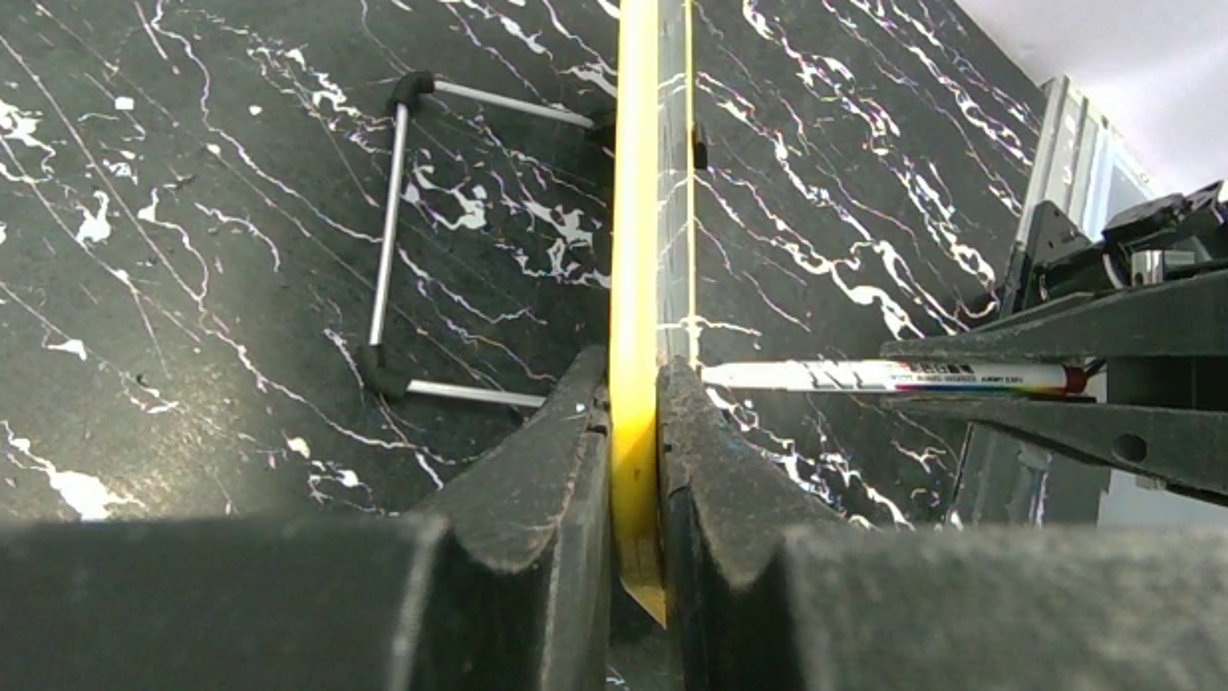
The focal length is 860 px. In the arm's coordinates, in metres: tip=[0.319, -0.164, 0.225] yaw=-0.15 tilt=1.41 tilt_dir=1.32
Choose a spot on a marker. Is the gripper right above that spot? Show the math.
Marker: pixel (982, 376)
Where the gripper would land: (318, 555)
Error right in the picture ≈ 0.163 m
Error up in the picture ≈ 0.048 m
Picture right, in the arm's axes = (cos(yaw), sin(yaw)) = (cos(-0.15), sin(-0.15)) = (0.989, -0.149)
Picture up, in the arm's axes = (-sin(yaw), cos(yaw)) = (0.149, 0.989)
Move = error right * picture right + error up * picture up = 0.163 * (0.989, -0.149) + 0.048 * (0.149, 0.989) = (0.168, 0.023) m
New position = tip + move = (0.319, -0.164) + (0.168, 0.023) = (0.487, -0.141) m
Distance to move = sqrt(0.168^2 + 0.023^2) = 0.170 m
Lined up (within 0.02 m)? 0.170 >= 0.02, so no
